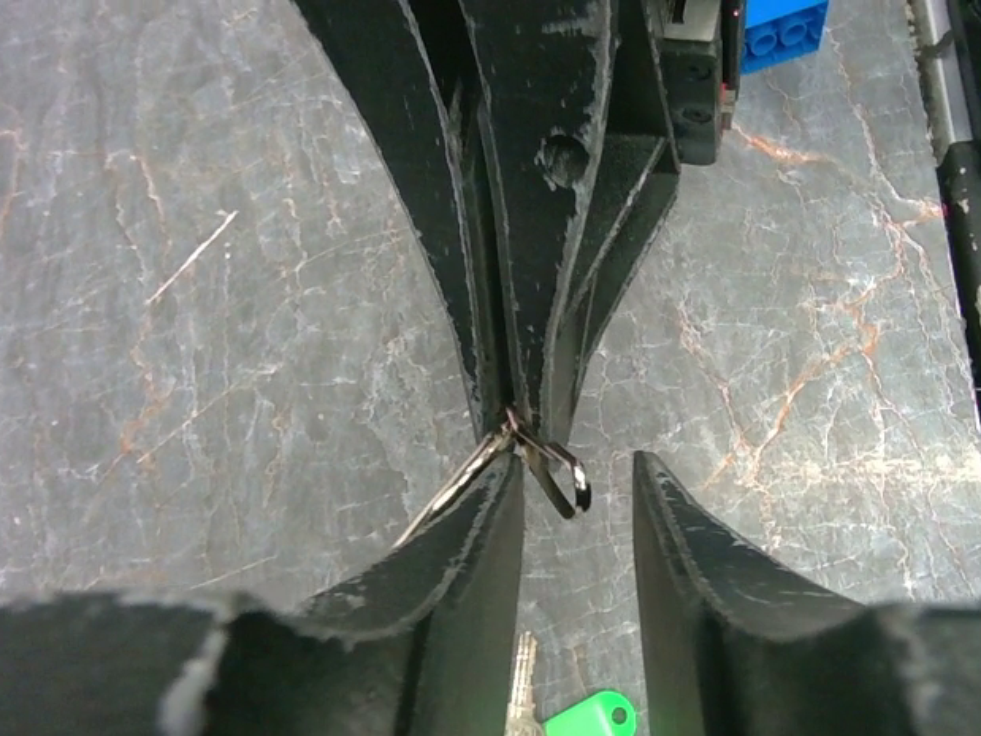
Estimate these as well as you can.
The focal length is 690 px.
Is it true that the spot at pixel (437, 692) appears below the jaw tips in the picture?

yes

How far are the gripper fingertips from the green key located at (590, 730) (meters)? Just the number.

0.164

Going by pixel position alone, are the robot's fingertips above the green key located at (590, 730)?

yes

